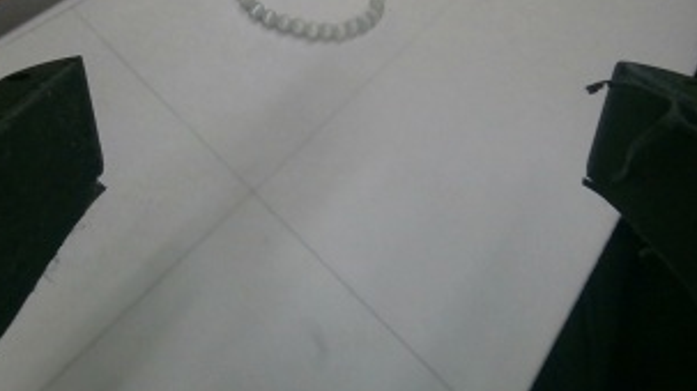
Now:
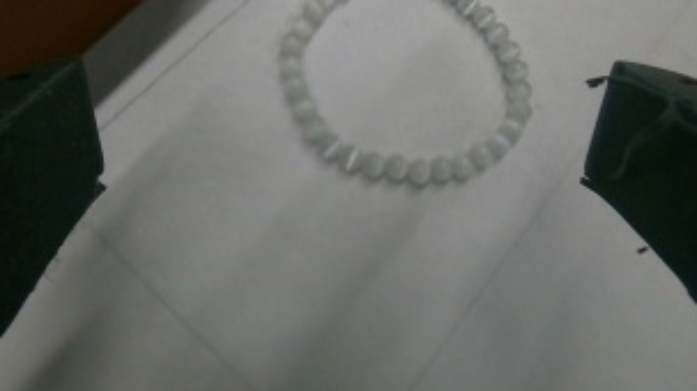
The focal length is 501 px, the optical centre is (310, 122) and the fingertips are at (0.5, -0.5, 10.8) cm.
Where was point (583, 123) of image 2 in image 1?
[416, 22]
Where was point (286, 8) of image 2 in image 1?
out of view
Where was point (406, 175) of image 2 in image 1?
[302, 31]
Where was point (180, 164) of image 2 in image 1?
[158, 9]
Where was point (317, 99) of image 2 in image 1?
out of view
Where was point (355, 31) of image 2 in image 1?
out of view
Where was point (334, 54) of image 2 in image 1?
out of view
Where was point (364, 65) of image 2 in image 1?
out of view
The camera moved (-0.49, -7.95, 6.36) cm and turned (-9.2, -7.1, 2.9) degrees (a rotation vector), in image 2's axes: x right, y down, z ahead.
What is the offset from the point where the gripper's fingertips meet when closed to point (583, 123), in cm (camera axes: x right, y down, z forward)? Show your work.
Same point in image 1: (416, 22)
Lens distortion: small
With the camera's turn undone = (416, 22) rotated by (9.2, 7.1, -2.9) degrees = (482, -78)
Disparity in y = -78 - 123 = -201 px
Pixels from centre = -78 - 122 = -200 px
Depth = (focal length × move down - pixels from centre × move ahead) / disparity = (501 × (-7.95) - (-200) × 6.36) / (-201) = (-3982.95 - (-1272)) / (-201) = -2710.95 / (-201) = 13.5 cm
Right of the camera = (x - centre x) × depth / focal length = (583 - 310) × 13.5 / 501 = 7.4 cm
Down from the camera = (y - centre y) × depth / focal length = (123 - 122) × 13.5 / 501 = 0.0 cm
Offset = (right, down, depth) - fingertips = (7.4, 0.0, 13.5) - (0.5, -0.5, 10.8) = (6.9, 0.5, 2.7) cm
Would the fingertips close on that exact spot? no
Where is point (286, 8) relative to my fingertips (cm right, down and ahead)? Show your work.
Same point in image 1: out of view, so can't triangulate
Depth by eye ≈ 13.4 cm
Right of the camera = (x - centre x) × depth / focal length = (286 - 310) × 13.4 / 501 = -0.6 cm
Down from the camera = (y - centre y) × depth / focal length = (8 - 122) × 13.4 / 501 = -3.0 cm
Offset = (right, down, depth) - fingertips = (-0.6, -3.0, 13.4) - (0.5, -0.5, 10.8) = (-1.1, -2.5, 2.6) cm
Would the fingertips close on that exact spot? no
